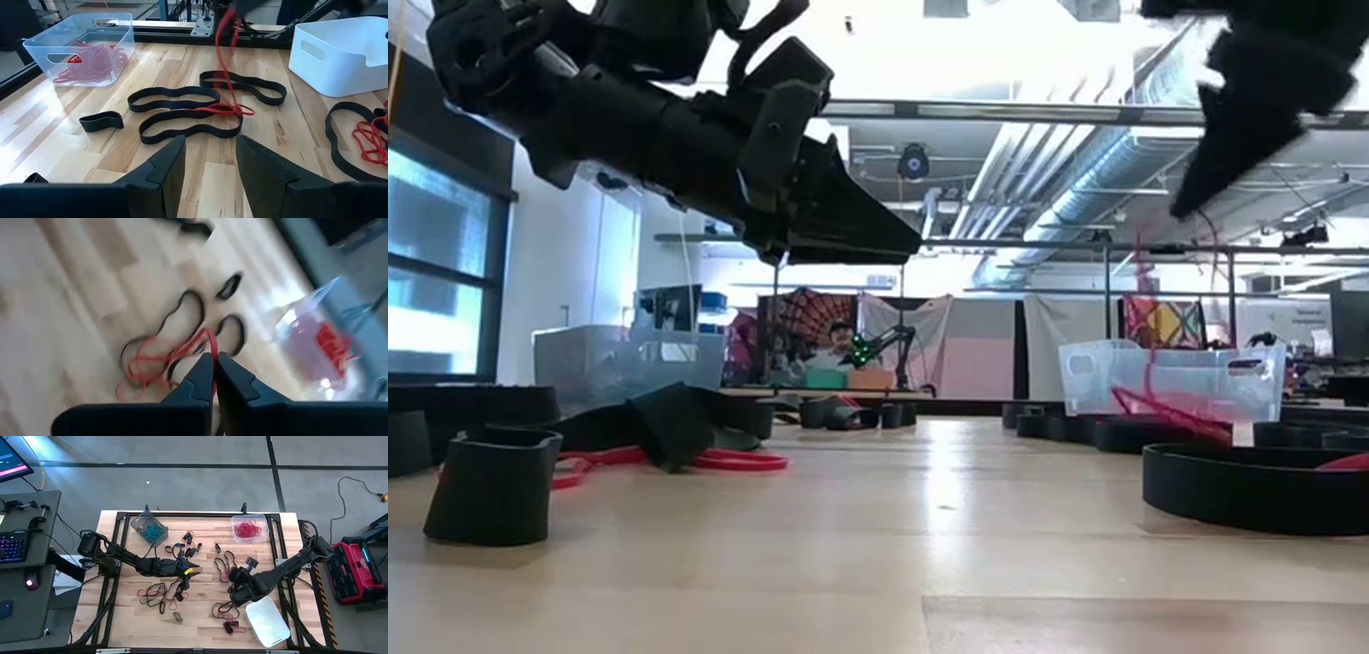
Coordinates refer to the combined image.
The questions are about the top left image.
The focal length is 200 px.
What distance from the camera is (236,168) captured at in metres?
0.227

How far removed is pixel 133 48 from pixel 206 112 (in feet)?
0.917

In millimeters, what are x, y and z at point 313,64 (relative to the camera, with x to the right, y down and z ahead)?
(201, -77, 330)

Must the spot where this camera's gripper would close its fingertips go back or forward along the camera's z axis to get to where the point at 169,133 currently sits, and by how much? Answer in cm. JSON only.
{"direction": "forward", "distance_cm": 14.9}

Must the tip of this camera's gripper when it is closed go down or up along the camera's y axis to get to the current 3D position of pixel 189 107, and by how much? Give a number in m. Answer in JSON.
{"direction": "up", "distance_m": 0.024}

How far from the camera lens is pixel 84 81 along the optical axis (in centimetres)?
35.7

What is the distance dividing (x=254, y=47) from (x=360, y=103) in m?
0.254

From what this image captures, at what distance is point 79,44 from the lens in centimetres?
47.7

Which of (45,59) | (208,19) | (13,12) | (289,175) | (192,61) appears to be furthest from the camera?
(13,12)

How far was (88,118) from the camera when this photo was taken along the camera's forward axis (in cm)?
27.1

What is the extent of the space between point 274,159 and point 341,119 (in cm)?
27.9

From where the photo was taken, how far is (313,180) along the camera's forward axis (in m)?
0.059

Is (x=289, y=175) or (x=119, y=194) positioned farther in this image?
(x=289, y=175)

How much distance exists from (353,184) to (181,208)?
0.597 feet

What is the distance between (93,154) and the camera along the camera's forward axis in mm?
245

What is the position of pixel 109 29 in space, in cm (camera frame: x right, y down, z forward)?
(-21.7, -20.7, 49.7)

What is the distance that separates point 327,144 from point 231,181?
0.460ft

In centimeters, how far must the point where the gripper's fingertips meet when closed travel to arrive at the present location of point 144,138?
16.0

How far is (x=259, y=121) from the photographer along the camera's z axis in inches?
11.24

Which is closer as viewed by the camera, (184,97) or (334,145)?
(334,145)

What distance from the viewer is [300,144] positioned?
0.822 feet

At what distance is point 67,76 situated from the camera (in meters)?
0.348

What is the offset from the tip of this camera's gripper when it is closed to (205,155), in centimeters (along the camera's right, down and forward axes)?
(0.2, 3.6, 13.2)

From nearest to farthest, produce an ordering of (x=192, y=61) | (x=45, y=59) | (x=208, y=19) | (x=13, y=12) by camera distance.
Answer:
(x=45, y=59), (x=192, y=61), (x=208, y=19), (x=13, y=12)

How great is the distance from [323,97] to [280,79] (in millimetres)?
78

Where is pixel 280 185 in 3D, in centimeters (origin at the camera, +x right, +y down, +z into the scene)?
(2.7, 2.4, 6.2)

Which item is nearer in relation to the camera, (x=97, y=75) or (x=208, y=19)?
(x=97, y=75)
